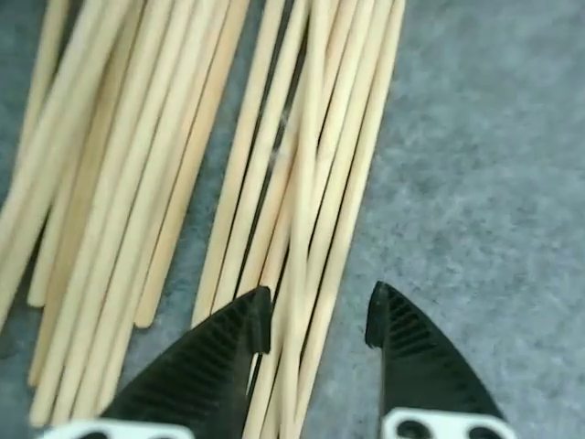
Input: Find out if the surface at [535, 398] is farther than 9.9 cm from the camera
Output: Yes.
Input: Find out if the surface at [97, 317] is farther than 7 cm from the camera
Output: Yes.
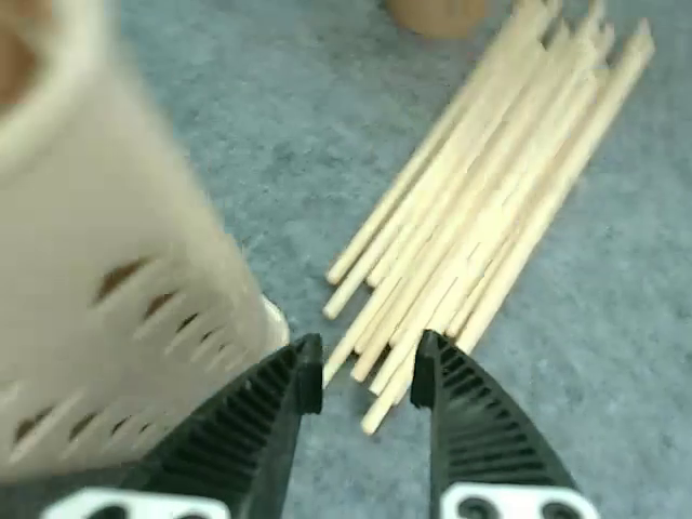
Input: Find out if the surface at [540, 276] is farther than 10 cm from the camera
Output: Yes.
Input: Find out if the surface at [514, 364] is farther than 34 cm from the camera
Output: No.
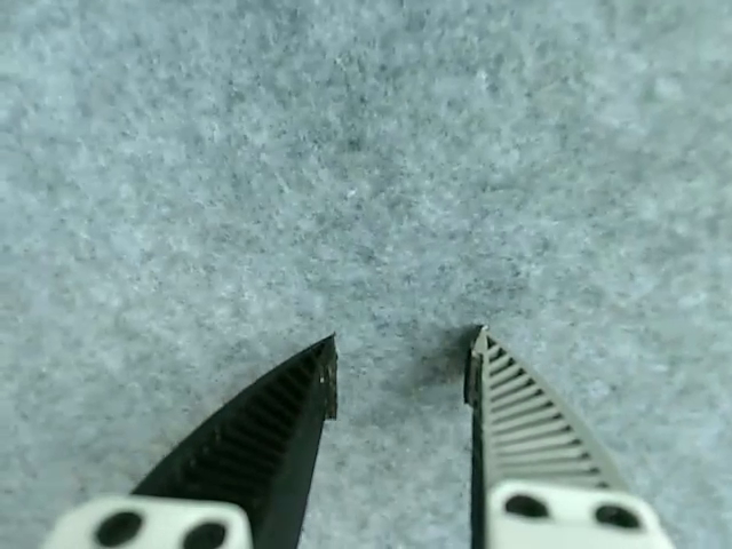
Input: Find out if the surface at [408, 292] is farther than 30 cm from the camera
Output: No.
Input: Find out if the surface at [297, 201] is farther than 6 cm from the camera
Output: Yes.
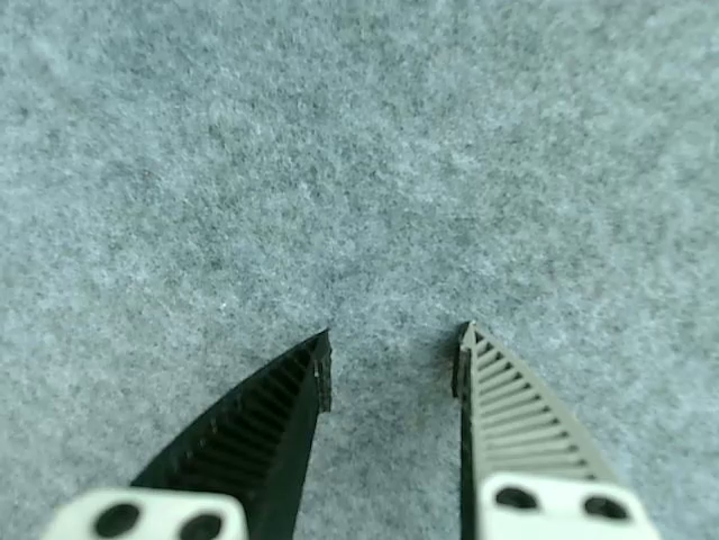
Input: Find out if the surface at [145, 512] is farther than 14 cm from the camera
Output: No.
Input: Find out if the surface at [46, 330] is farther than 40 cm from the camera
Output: No.
